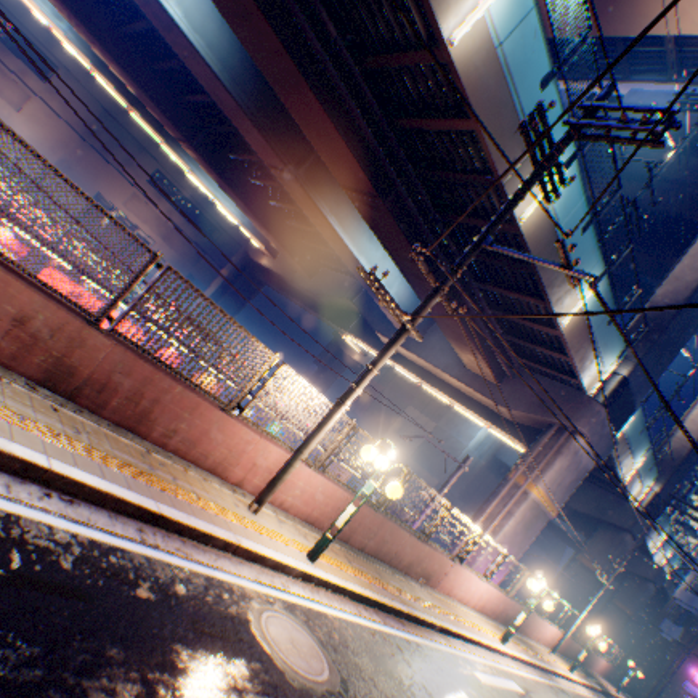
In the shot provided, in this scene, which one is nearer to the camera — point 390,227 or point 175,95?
point 390,227

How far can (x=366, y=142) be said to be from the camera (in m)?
14.6

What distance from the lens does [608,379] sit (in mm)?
20995

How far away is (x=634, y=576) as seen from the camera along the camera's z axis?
39.5 m

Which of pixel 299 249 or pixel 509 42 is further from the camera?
pixel 299 249

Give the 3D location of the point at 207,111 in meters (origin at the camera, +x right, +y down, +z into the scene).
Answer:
(-7.04, -11.84, 26.72)

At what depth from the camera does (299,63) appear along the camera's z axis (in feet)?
41.9

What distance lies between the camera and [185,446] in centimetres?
810

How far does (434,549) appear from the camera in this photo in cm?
1394

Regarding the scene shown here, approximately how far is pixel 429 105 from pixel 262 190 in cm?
1953

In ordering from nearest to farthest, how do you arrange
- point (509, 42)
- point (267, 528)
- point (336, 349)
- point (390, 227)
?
point (267, 528)
point (509, 42)
point (390, 227)
point (336, 349)

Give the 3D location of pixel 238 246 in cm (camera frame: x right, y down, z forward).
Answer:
(-1146, -1056, 5456)

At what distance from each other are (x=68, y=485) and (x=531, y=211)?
42.5 feet

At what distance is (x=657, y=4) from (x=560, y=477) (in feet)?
64.3

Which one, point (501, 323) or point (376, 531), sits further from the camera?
point (501, 323)

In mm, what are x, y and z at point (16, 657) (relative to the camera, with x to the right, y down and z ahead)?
(-2051, 1912, 3114)

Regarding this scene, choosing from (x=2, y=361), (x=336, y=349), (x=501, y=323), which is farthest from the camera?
(x=336, y=349)

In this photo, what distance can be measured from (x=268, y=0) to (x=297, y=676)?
13019mm

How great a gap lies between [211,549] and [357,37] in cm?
1213

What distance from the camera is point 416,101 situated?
1334 centimetres

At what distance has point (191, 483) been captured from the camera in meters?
7.58

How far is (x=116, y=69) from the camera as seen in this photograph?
84.8 ft

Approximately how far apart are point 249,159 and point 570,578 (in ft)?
95.8
